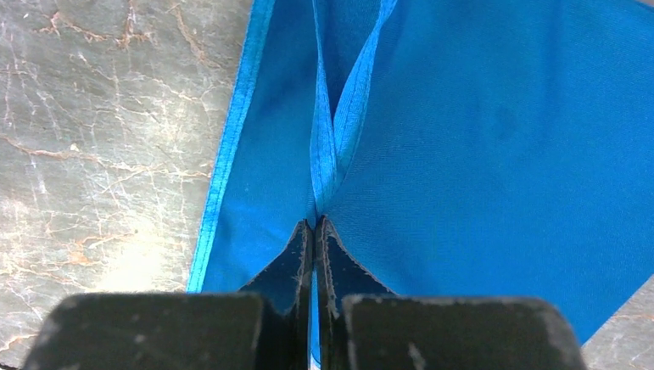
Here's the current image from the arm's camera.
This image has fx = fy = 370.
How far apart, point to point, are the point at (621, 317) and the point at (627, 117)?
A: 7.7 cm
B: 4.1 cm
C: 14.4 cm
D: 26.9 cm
C
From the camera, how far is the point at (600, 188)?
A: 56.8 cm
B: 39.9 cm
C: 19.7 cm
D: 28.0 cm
C
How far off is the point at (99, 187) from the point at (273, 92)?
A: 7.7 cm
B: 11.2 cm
B
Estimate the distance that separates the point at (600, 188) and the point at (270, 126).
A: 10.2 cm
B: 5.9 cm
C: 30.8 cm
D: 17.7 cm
D
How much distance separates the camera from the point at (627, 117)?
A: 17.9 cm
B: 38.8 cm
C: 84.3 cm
A
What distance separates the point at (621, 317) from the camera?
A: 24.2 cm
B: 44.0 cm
A
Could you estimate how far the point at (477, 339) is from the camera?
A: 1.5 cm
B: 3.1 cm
B
